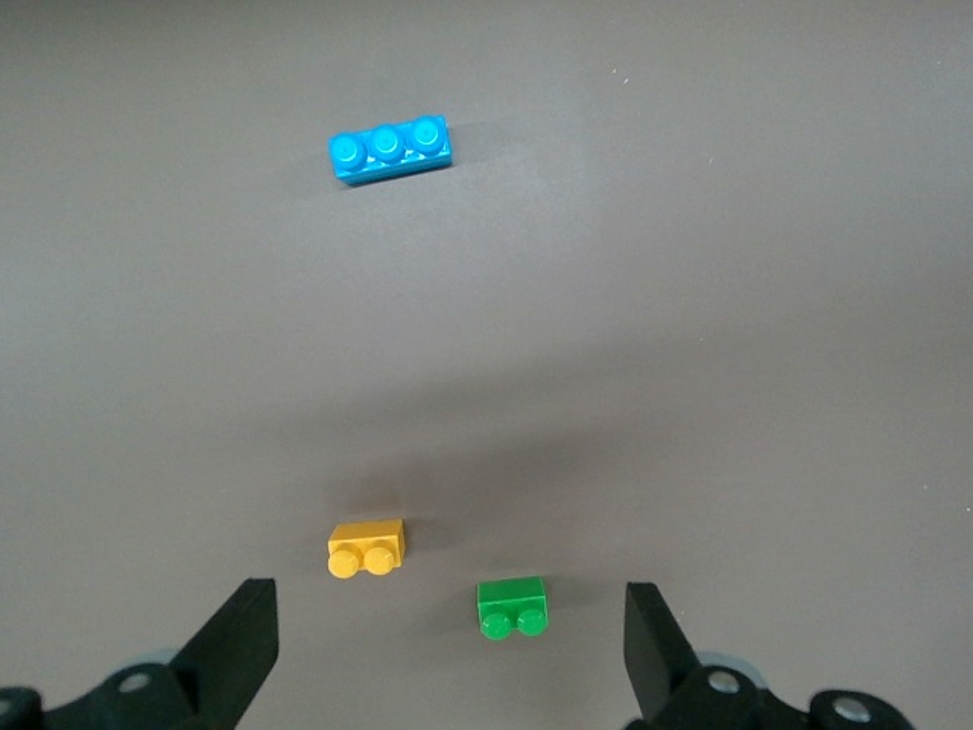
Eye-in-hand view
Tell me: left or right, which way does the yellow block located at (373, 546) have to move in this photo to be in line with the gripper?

right

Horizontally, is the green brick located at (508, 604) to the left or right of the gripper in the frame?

right

